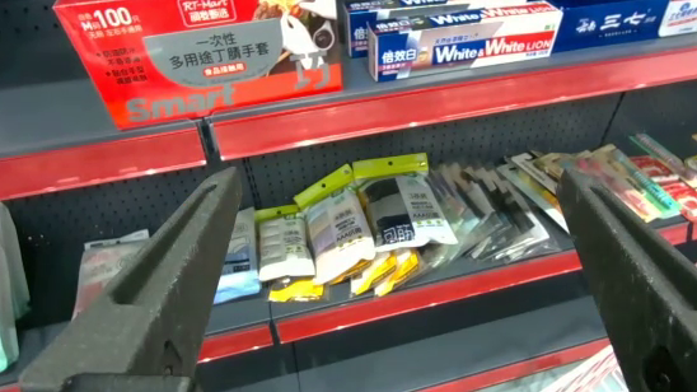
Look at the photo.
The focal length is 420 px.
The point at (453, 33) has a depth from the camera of 462mm.
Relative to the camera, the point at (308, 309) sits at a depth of 741mm.
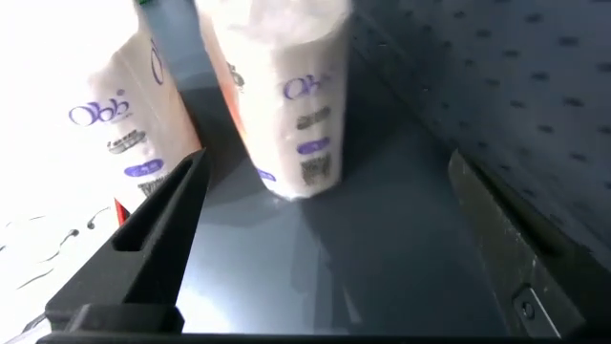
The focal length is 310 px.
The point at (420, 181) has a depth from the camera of 285mm.
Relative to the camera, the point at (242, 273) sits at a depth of 243mm.
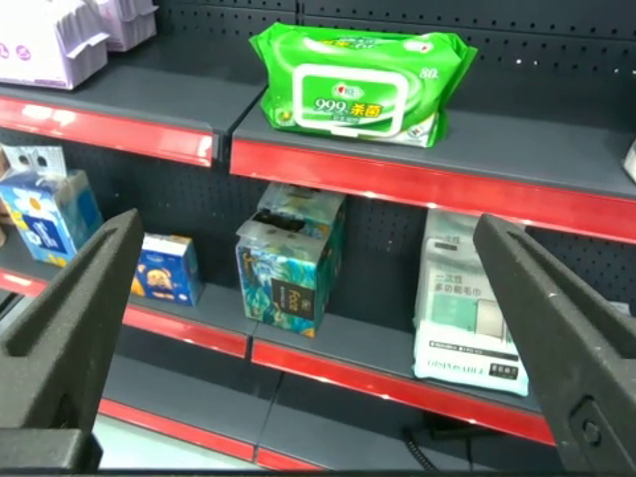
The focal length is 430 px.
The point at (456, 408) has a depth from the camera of 704mm.
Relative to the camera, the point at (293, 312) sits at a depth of 723mm.
